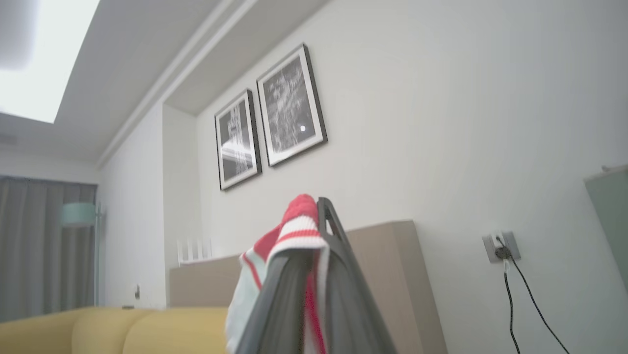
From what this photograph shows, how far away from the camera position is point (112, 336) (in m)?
1.203

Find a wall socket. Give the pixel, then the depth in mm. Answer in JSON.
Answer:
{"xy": [494, 245], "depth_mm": 783}

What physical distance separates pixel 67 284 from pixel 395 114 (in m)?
3.659

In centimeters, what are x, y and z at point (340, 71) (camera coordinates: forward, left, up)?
(127.2, -14.0, 62.0)

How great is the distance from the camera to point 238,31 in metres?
1.464

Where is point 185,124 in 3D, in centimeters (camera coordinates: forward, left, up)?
(201.4, 109.2, 53.9)

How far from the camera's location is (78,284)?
8.351ft

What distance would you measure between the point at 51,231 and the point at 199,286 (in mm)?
2560

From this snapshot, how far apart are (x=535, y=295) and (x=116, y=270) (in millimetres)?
2960

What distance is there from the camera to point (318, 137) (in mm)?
1261

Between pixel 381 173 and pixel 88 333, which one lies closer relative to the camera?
pixel 381 173

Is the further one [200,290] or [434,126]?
[200,290]

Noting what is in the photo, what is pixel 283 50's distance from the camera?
61.20 inches

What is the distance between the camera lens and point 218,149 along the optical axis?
180.2 cm

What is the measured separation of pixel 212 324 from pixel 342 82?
1.222m

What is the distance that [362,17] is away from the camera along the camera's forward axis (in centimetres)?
122.9

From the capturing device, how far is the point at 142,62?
175.8 centimetres

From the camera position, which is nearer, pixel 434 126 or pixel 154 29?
pixel 434 126
